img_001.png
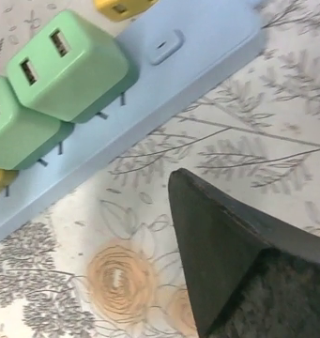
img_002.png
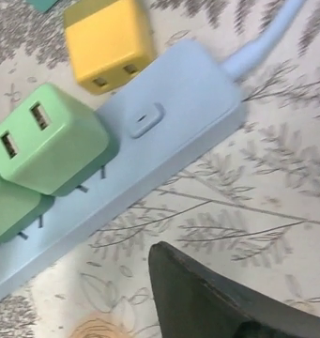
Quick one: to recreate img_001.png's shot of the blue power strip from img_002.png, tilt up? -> No.
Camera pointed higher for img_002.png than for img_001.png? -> Yes.
